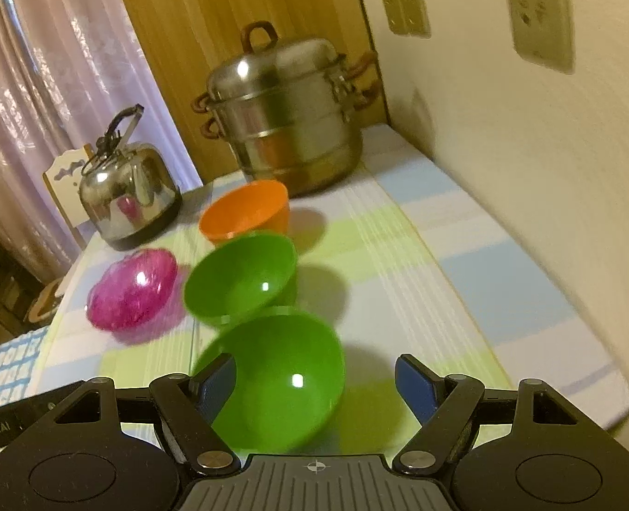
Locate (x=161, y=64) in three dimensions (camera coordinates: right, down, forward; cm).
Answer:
(-35.0, -44.5, 65.0)

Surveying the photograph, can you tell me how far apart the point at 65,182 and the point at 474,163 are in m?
1.85

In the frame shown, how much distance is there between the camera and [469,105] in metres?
0.43

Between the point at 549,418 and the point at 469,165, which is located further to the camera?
the point at 469,165

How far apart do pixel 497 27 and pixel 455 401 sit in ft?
1.31

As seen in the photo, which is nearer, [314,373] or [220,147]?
[314,373]

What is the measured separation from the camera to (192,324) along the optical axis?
470mm

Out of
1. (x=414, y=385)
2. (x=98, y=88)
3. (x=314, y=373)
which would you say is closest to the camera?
(x=414, y=385)

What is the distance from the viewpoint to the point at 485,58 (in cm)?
33.9

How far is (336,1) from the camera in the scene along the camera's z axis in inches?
24.81

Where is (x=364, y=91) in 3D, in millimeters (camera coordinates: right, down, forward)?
(93, -306, 589)

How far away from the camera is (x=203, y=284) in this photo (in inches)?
16.82

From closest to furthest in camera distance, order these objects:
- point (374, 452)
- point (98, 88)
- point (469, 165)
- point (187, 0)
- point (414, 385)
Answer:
point (414, 385) → point (374, 452) → point (469, 165) → point (187, 0) → point (98, 88)

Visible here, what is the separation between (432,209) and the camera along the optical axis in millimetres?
513

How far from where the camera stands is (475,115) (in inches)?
16.68

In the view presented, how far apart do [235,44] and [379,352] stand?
0.70 meters

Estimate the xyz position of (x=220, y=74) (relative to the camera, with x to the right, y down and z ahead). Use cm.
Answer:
(-16.5, -32.3, 53.7)

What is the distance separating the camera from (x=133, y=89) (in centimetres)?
137.6

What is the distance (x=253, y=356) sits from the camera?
33.7 centimetres

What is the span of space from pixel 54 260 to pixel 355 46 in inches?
84.90

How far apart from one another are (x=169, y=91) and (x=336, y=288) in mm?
620

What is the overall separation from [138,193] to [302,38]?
1.433 ft

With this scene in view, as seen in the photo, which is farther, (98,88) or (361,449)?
(98,88)
